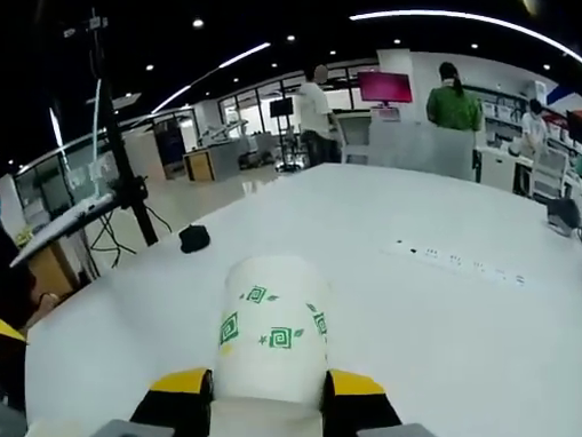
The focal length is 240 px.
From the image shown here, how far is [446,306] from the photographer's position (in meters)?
0.236

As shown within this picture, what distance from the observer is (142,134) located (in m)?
4.919

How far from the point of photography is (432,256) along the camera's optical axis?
33.4 centimetres

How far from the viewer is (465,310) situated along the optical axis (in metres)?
0.221

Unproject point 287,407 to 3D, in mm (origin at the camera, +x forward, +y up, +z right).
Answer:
(71, -71, 1)

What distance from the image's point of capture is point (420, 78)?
3.284m

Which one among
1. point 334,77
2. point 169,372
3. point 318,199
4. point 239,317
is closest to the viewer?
point 239,317

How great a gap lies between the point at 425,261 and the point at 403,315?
0.127 m

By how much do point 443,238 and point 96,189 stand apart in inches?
25.59

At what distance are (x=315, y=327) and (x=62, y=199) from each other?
6296 millimetres

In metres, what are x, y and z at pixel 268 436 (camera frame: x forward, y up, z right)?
(0.130, -0.168, -0.013)

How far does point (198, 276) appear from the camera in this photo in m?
0.362

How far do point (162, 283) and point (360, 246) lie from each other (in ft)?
1.110

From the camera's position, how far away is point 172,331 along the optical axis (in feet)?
0.819

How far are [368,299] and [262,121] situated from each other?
5588mm

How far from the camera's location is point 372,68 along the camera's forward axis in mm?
4096

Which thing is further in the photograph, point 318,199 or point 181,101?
point 181,101

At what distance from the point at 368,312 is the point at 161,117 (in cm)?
657.5

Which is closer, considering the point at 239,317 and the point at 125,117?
the point at 239,317

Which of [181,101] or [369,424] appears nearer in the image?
[369,424]

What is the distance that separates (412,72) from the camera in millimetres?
3321

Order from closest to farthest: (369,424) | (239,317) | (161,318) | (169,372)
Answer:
(369,424)
(239,317)
(169,372)
(161,318)

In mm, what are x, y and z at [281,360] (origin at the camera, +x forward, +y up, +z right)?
(80, -53, -2)
